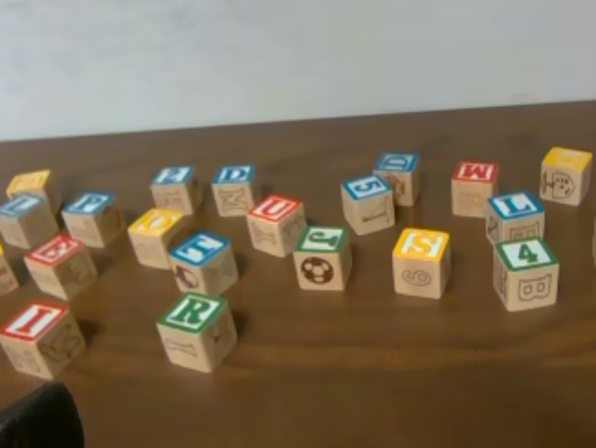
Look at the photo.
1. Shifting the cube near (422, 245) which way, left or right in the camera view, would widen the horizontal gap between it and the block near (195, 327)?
right
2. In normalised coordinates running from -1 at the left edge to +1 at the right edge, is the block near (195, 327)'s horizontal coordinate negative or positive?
negative
